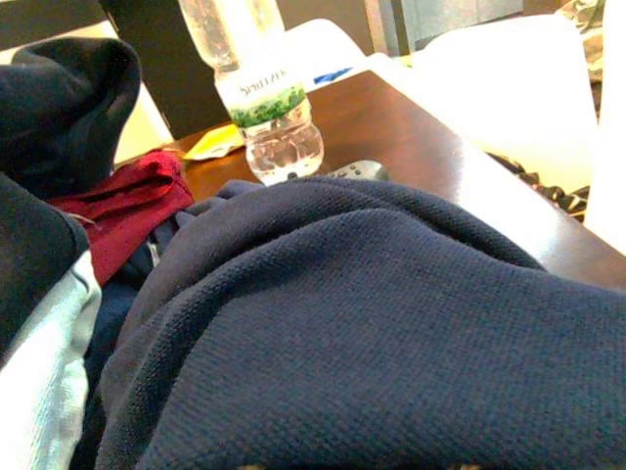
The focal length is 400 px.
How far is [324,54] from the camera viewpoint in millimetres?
1104

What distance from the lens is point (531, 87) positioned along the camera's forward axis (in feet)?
1.580

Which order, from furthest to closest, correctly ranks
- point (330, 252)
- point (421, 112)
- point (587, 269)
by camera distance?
point (421, 112), point (587, 269), point (330, 252)

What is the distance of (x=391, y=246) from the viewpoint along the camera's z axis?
0.069 metres

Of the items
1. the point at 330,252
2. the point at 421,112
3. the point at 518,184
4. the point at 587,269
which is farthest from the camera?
the point at 421,112

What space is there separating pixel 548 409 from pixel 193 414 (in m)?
0.059

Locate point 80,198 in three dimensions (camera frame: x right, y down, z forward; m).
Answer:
(-0.145, -0.021, 0.252)

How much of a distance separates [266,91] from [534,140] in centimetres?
36.0

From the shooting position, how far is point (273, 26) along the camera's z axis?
1.034 feet

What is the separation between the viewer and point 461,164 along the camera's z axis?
29.0 cm

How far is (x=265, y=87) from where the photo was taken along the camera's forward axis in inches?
12.53

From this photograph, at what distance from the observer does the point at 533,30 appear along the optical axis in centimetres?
46.6

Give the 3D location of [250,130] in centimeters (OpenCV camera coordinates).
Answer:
(-5.1, -8.6, 34.0)

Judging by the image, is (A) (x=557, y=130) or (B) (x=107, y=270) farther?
(A) (x=557, y=130)

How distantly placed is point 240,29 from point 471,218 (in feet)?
0.896

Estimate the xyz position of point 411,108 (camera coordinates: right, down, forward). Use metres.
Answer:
(0.106, -0.129, 0.419)

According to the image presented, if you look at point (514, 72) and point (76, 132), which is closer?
point (76, 132)

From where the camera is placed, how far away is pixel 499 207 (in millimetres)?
235

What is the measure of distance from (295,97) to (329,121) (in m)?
0.142

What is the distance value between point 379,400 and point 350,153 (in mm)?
326

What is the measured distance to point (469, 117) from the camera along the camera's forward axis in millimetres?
537

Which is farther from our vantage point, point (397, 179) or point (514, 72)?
point (514, 72)

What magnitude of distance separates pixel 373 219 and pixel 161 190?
206 mm
